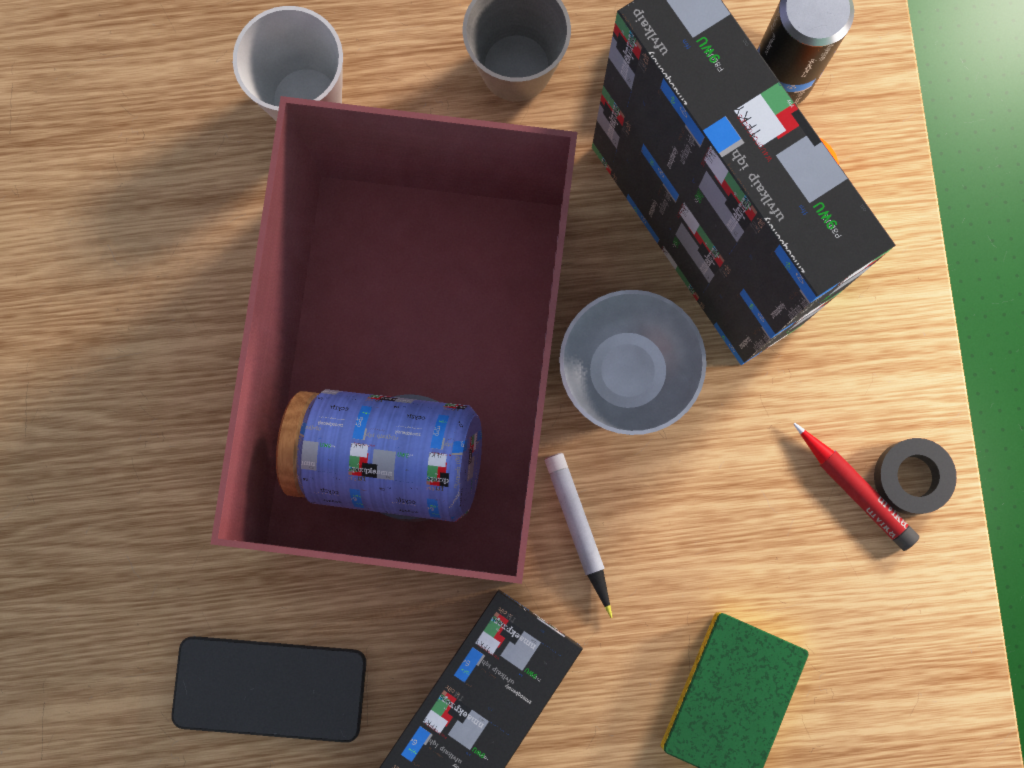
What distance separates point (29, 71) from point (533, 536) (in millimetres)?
550

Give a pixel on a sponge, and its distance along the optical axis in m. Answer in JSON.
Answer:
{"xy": [734, 697], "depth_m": 0.969}

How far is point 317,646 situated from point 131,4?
53.6 cm

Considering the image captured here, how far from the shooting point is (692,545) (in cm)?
101.1

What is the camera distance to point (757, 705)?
96.8 centimetres

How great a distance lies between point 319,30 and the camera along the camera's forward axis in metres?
0.99

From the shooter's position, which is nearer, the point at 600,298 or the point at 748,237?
the point at 748,237

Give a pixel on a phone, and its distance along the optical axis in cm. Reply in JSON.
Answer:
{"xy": [269, 689], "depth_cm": 98.8}

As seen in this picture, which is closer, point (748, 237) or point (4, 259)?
point (748, 237)

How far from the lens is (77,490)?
101.7 cm

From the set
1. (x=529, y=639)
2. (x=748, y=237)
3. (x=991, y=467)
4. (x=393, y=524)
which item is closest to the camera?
(x=748, y=237)

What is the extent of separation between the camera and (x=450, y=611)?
1.00 metres

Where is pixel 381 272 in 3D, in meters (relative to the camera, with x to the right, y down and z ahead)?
(-0.102, -0.088, 1.038)

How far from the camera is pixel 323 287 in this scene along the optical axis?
1036 mm

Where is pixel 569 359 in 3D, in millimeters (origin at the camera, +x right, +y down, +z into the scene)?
(44, -19, 1005)

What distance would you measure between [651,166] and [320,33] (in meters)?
0.28

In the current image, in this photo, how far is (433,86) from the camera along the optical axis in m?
1.06

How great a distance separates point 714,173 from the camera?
811 millimetres

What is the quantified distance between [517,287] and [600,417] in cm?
12.4
